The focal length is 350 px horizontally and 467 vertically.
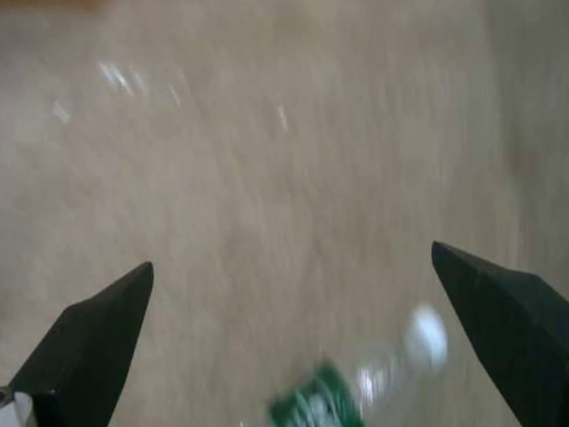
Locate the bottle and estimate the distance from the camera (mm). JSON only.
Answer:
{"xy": [323, 420], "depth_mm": 224}

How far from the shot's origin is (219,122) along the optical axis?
42.4 cm

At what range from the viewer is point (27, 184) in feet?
1.34

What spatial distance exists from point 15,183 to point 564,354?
1.698 ft

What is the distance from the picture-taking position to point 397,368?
11.39 inches

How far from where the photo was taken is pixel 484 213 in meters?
0.34

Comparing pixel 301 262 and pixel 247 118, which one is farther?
pixel 247 118

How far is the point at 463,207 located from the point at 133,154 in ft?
1.20

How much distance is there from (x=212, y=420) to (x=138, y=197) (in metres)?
0.20

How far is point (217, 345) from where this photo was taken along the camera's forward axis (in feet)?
1.01

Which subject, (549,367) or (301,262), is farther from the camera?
(301,262)

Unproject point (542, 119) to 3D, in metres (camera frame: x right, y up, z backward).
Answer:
(0.272, 0.075, -0.384)

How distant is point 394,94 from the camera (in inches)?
16.48

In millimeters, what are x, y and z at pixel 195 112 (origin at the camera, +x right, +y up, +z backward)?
(-111, 94, -435)

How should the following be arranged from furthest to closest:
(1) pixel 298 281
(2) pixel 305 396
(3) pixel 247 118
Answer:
(3) pixel 247 118
(1) pixel 298 281
(2) pixel 305 396

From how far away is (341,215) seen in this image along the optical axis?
35.5 centimetres

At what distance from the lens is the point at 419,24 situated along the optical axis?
0.47 metres

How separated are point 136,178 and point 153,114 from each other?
0.253ft
